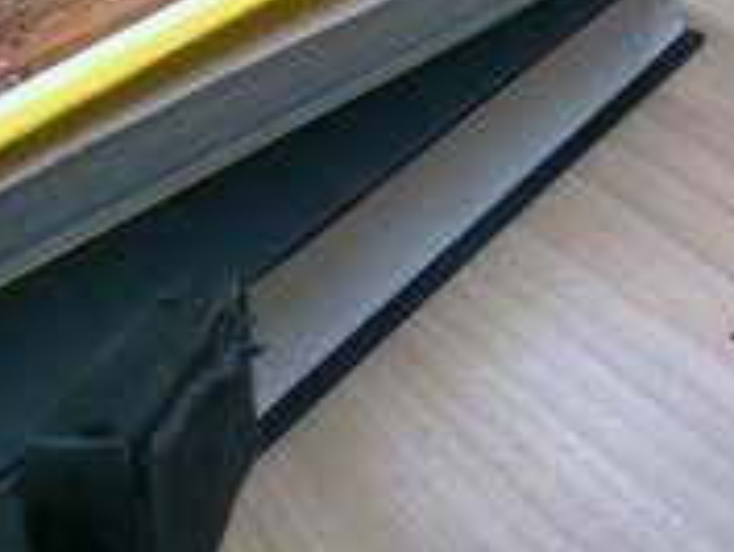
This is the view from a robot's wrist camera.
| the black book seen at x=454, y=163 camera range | 6.4 inches. |
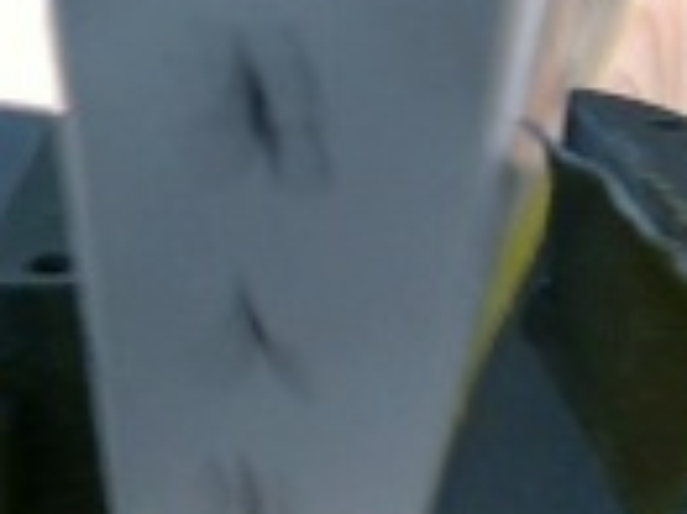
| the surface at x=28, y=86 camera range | 13.1 inches. |
